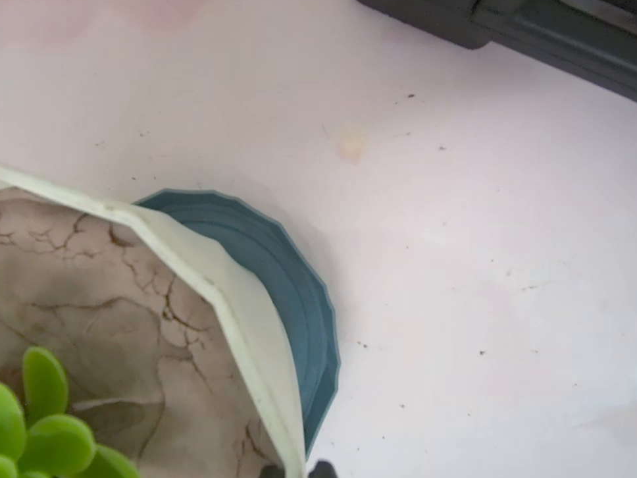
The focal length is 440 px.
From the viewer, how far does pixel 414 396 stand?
21.4 centimetres

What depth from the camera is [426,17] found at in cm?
19.1

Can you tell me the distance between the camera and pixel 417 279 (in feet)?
0.699

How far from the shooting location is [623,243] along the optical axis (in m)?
0.215

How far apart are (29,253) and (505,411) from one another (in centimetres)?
20.7

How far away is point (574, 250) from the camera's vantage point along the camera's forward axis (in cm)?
21.4

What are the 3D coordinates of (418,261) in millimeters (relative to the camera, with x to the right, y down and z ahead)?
(47, 9, 213)

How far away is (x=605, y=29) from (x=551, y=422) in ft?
0.522

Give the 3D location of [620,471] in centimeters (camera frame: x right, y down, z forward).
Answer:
(14.0, 10.1, 21.6)

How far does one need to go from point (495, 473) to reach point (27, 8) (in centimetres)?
30.8

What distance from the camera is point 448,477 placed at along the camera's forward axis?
21.5 centimetres

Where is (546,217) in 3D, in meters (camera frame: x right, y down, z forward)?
(0.106, -0.010, 0.214)

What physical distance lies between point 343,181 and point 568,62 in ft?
0.332

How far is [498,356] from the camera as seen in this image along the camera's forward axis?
0.703ft

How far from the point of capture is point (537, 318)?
21.4cm

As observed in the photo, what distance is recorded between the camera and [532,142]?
213mm

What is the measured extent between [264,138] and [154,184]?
0.057 metres

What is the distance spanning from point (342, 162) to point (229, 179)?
5.4cm
